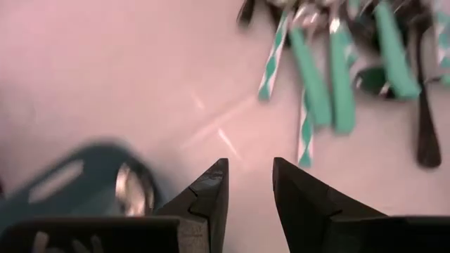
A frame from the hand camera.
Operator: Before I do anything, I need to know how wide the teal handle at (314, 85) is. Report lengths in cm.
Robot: 1.9 centimetres
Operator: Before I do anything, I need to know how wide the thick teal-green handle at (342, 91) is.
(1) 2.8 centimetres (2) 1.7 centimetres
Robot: 2
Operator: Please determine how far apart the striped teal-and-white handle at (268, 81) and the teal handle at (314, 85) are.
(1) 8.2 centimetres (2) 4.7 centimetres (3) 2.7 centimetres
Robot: 2
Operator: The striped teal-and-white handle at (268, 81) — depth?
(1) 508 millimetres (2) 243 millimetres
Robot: 2
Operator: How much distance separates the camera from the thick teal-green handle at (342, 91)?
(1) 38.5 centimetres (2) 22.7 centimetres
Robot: 2
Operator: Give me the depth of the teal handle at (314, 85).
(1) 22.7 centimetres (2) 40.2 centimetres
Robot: 1
